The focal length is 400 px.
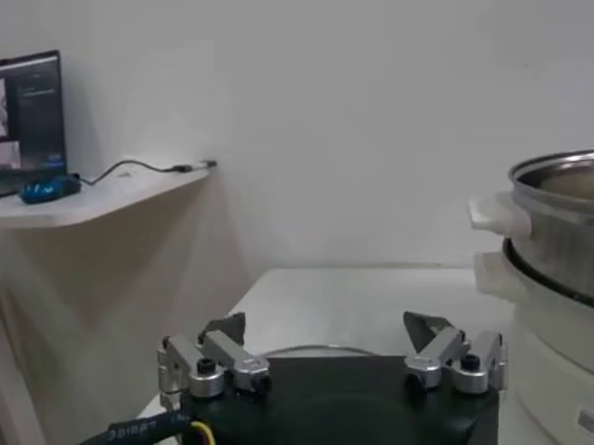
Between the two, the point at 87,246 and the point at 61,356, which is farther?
the point at 61,356

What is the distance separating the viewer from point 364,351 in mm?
488

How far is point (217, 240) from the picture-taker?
83.0 centimetres

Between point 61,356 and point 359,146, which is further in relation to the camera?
point 61,356

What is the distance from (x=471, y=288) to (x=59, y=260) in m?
0.931

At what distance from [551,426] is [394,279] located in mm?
363

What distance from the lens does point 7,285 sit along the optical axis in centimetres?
106.6

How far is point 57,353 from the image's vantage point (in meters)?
1.085

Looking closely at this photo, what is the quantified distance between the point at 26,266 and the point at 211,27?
77.7 cm

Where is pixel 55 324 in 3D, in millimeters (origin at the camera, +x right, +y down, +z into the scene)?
(-640, 270, 1054)

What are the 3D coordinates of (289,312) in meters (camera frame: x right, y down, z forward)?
(-0.011, 0.138, 0.610)

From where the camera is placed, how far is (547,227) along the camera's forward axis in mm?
288

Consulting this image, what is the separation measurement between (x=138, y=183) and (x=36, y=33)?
0.458m

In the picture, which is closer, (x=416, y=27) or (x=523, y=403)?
(x=523, y=403)

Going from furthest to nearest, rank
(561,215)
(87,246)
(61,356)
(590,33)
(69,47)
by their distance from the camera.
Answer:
(61,356) > (87,246) > (69,47) > (590,33) > (561,215)

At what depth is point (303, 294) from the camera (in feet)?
2.180

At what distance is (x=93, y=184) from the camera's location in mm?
695

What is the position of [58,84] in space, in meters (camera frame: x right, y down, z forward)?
(-0.481, -0.279, 0.808)

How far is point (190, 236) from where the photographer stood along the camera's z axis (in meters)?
0.848

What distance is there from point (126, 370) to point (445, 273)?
0.830m

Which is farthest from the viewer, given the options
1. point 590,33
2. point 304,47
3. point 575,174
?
point 304,47

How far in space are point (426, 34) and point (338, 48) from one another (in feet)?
0.461

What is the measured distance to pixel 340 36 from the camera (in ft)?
2.136
